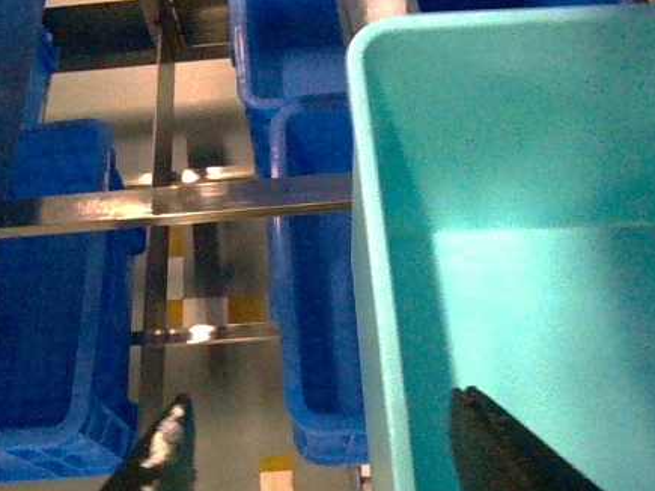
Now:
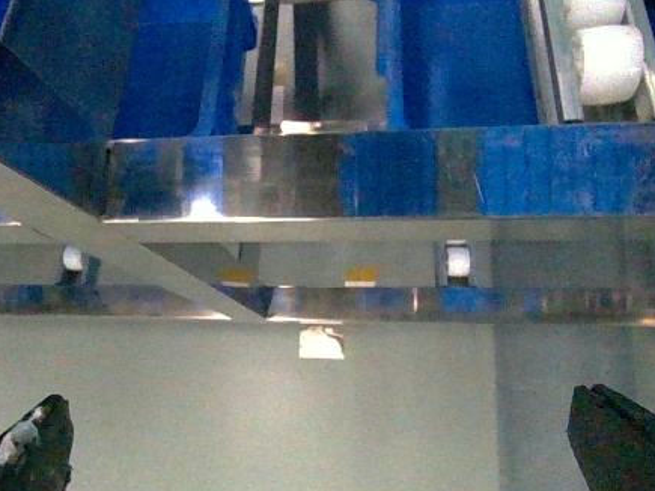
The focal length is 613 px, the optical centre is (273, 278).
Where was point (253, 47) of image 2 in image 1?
[142, 250]
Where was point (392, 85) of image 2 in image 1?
[291, 335]
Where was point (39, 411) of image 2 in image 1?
on the gripper
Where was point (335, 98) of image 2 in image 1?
[237, 268]
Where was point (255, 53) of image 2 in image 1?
[144, 254]
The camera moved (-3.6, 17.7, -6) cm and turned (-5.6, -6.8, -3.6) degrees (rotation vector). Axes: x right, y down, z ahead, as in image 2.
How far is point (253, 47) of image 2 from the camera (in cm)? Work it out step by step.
Match in image 1: (142, 250)
Lens distortion: small
Corrected for the turn = (142, 250) rotated by (5.6, 6.8, 3.6) degrees = (220, 185)
Disparity in y = 185 − 47 = 138 px
Pixels from centre = 185 − 278 = -93 px
Depth = (focal length × move down − pixels from centre × move ahead) ÷ disparity = (613 × 17.7 − (-93) × (-6)) ÷ 138 = (10850.1 − 558) ÷ 138 = 10292.1 ÷ 138 = 74.6 cm
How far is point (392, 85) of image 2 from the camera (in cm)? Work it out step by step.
Match in image 1: (291, 335)
Lens distortion: small
Corrected for the turn = (291, 335) rotated by (5.6, 6.8, 3.6) degrees = (362, 278)
Disparity in y = 278 − 85 = 193 px
Pixels from centre = 278 − 278 = 0 px
Depth = (focal length × move down − pixels from centre × move ahead) ÷ disparity = (613 × 17.7 − 0 × (-6)) ÷ 193 = (10850.1 − 0) ÷ 193 = 10850.1 ÷ 193 = 56.2 cm
